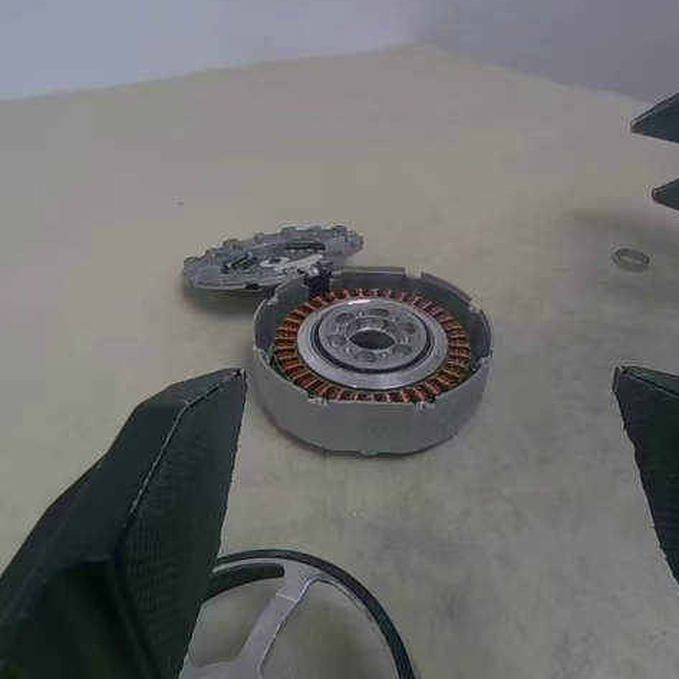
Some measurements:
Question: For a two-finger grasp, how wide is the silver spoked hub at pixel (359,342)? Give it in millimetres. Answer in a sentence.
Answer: Width-wise, the silver spoked hub at pixel (359,342) comes in at 58 millimetres.

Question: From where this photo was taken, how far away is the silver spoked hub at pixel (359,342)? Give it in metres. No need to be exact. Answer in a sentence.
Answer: Along the camera's viewing axis, the silver spoked hub at pixel (359,342) is 0.23 metres out.

